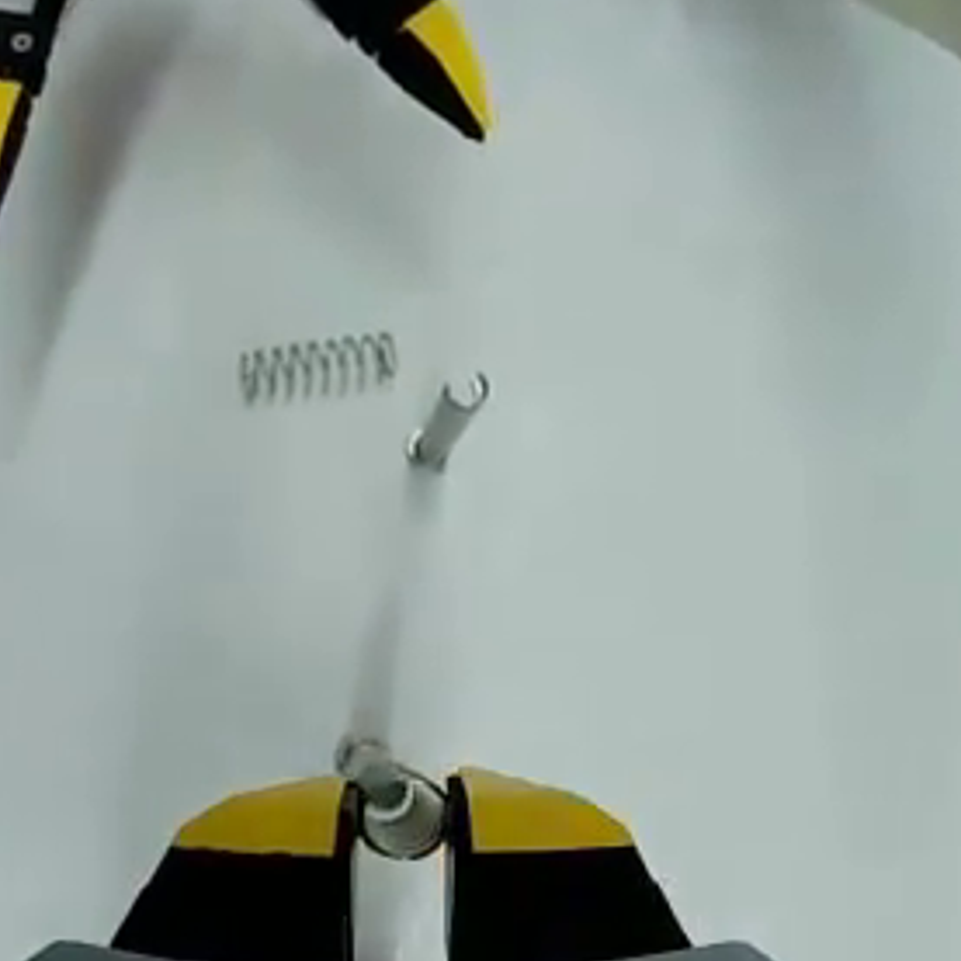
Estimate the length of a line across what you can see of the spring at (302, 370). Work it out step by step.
True span ≈ 5.6 cm
Opposite edges: (240, 379), (398, 358)
Span in pixels = √((398 - 240)² + (379 - 358)²) = 159 px
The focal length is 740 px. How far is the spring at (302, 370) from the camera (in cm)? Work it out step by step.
Depth = focal length × true span / span in pixels = 740 × 5.6 / 159 = 26.1 cm
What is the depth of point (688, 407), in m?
0.267
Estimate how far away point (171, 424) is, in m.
0.241
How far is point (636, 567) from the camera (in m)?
0.246
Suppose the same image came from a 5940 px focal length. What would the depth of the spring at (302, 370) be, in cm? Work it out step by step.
Depth = focal length × true span / span in pixels = 5940 × 5.6 / 159 = 209.2 cm
